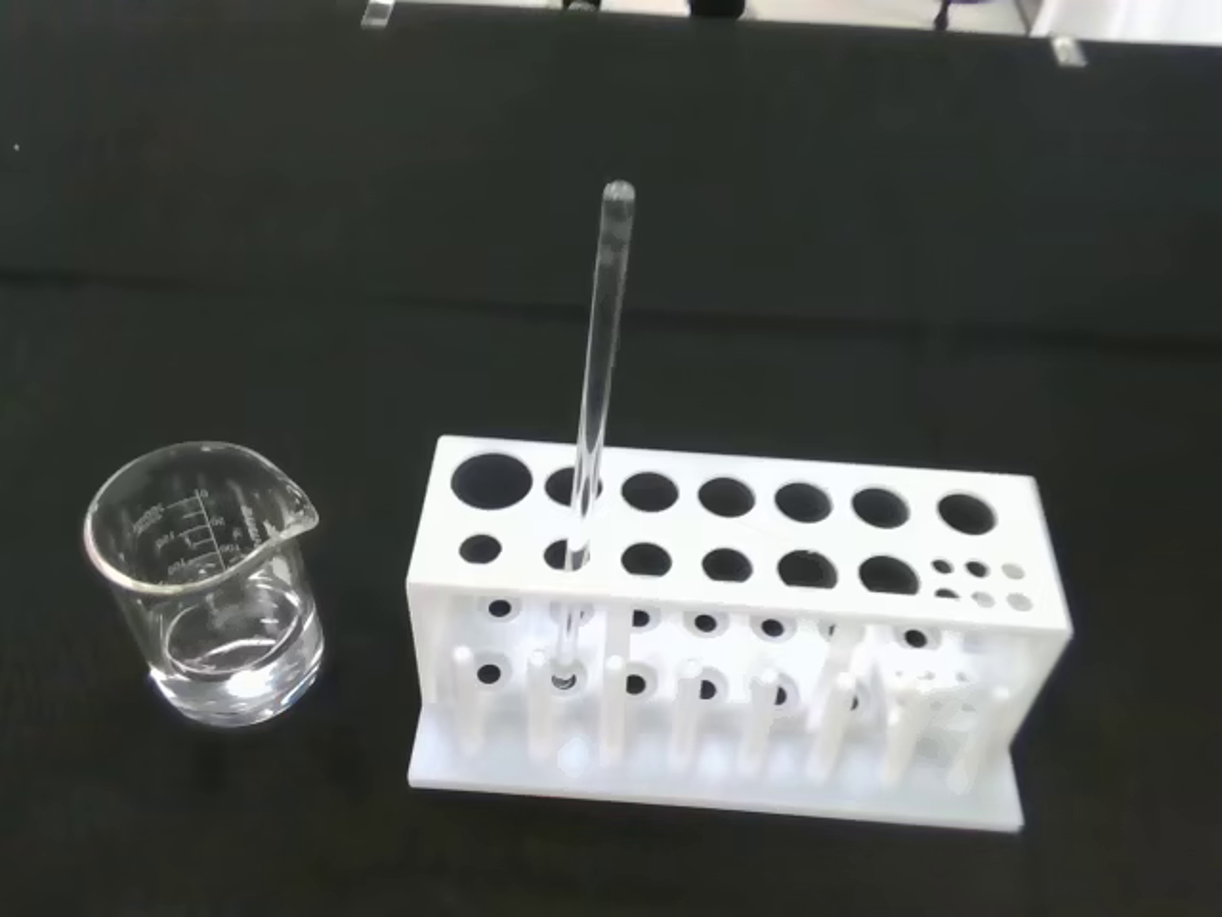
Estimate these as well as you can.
The longest visible dimension of the white test tube rack is 227 mm.
The white test tube rack has a width of 132 mm.
The estimated depth of the white test tube rack from the camera is 490 mm.
